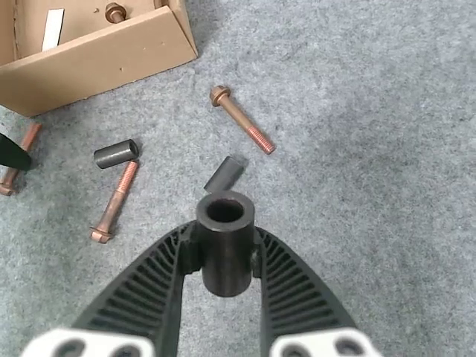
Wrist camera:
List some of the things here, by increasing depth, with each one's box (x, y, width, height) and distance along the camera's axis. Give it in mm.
1. cardboard box: [0, 0, 197, 116]; 276 mm
2. copper bolt: [91, 161, 47, 82]; 280 mm
3. copper bolt: [210, 86, 65, 69]; 292 mm
4. copper bolt: [105, 2, 21, 22]; 331 mm
5. white strip: [42, 9, 22, 42]; 357 mm

